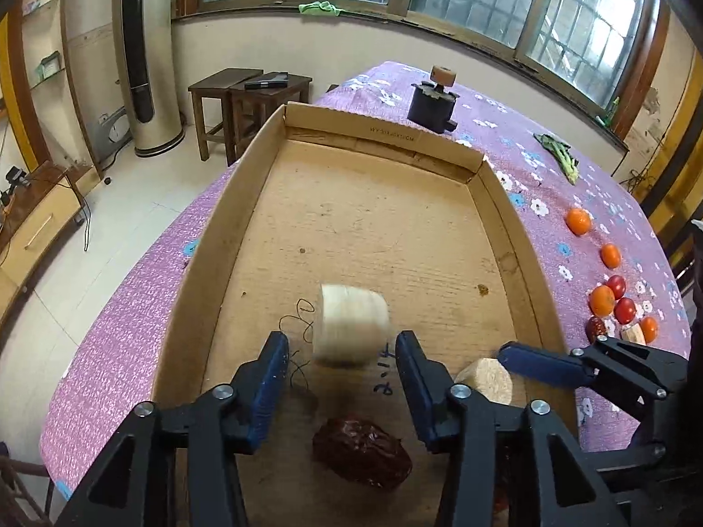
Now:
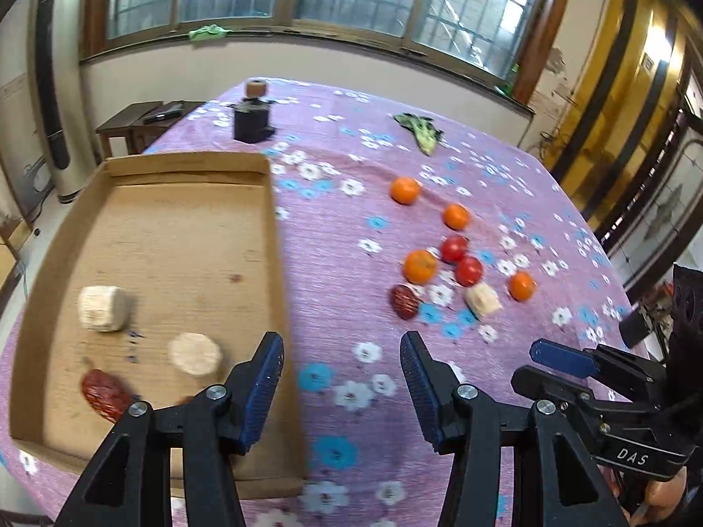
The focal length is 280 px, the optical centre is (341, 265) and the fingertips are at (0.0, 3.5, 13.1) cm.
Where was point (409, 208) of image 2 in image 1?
[579, 239]
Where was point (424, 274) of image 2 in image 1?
[608, 309]
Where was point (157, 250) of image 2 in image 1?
[373, 235]
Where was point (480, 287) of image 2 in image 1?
[636, 327]
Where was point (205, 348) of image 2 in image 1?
[502, 376]
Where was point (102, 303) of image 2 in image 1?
[372, 314]
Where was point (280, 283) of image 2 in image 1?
[549, 305]
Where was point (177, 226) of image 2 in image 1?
[391, 210]
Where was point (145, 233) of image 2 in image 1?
[351, 209]
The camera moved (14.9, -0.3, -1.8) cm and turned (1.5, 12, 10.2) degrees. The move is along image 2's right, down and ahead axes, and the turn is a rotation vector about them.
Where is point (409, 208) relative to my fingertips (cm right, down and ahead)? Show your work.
In image 1: (579, 239)
Lens distortion: too large to triangulate
Estimated depth ≈ 33.5 cm
Right of the camera ≈ 8.5 cm
Down from the camera ≈ -7.1 cm
Offset = (right, down, depth) - fingertips = (8.5, -7.1, 33.5) - (0.0, 3.5, 13.1) = (8.5, -10.6, 20.4) cm
Between the fingers? no
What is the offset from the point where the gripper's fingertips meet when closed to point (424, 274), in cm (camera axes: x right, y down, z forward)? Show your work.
In image 1: (608, 309)
Lens distortion: too large to triangulate
Estimated depth ≈ 24.5 cm
Right of the camera ≈ 7.5 cm
Down from the camera ≈ 0.8 cm
Offset = (right, down, depth) - fingertips = (7.5, 0.8, 24.5) - (0.0, 3.5, 13.1) = (7.5, -2.7, 11.4) cm
Between the fingers? no
